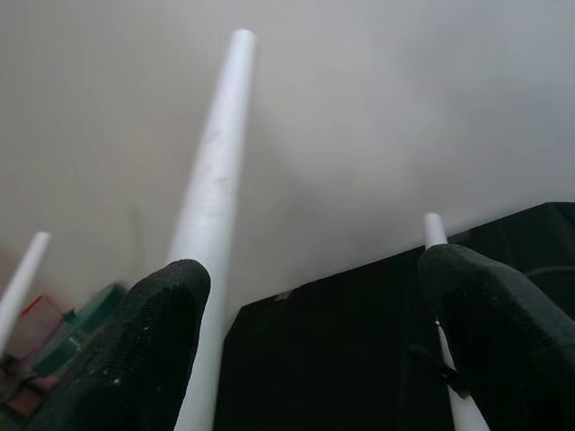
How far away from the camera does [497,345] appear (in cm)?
6.8

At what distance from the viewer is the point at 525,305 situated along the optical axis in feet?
0.212

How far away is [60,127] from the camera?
2.756 ft

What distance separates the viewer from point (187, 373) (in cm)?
8.1

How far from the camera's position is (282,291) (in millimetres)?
955

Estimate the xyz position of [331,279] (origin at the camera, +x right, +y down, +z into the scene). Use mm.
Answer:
(94, 157, 877)

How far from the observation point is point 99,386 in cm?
5.6

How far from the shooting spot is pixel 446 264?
0.086m

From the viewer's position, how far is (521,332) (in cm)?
6.3

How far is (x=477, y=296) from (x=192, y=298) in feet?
0.204

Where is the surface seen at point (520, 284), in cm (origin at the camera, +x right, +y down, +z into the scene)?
(4.4, 1.3, 7.0)

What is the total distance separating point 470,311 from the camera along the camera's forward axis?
0.252 ft

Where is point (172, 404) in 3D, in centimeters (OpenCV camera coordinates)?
(-2.3, 3.8, 7.2)

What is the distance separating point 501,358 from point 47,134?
1024 millimetres

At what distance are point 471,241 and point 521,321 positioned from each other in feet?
2.202

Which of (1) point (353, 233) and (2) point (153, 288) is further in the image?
(1) point (353, 233)

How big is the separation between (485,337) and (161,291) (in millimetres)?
66

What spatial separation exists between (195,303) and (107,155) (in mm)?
871
